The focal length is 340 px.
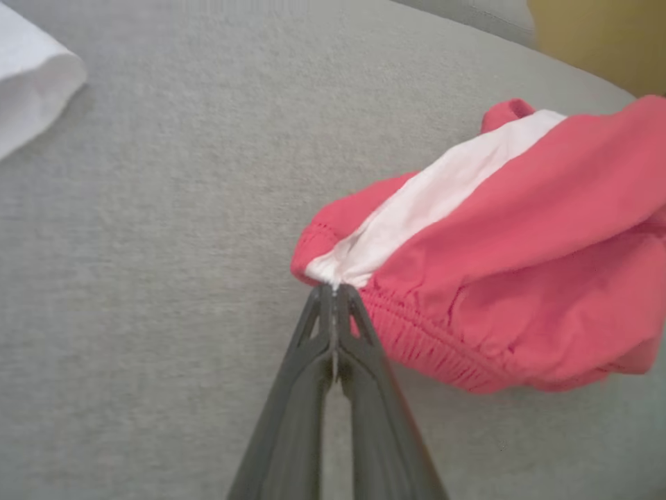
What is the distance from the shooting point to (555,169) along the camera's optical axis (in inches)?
5.32

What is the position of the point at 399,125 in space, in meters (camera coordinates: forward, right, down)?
(0.226, 0.044, -0.082)

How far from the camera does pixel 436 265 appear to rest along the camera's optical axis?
0.119 meters

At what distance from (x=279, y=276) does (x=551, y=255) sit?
0.108 metres

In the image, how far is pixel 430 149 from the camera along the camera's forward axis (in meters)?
0.224

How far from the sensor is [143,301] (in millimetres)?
127

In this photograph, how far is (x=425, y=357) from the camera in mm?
114

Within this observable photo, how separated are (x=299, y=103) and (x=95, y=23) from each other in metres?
0.117

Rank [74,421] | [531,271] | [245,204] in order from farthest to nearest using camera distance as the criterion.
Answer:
[245,204] → [531,271] → [74,421]

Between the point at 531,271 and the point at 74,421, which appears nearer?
the point at 74,421

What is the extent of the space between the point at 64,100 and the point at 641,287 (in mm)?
263

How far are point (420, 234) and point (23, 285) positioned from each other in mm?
141

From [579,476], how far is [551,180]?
16.3cm

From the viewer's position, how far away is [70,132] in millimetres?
147

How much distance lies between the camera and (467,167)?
149 millimetres

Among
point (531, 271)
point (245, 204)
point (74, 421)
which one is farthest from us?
point (245, 204)

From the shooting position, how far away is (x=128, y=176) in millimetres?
147

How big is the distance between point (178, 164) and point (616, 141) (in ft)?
0.635

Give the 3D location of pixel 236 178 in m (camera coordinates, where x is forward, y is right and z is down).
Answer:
(0.164, -0.046, -0.034)

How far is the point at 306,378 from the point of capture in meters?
0.070

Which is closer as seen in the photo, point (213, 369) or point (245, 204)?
point (213, 369)

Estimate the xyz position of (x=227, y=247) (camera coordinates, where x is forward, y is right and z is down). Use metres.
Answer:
(0.148, -0.046, -0.001)

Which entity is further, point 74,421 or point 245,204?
point 245,204
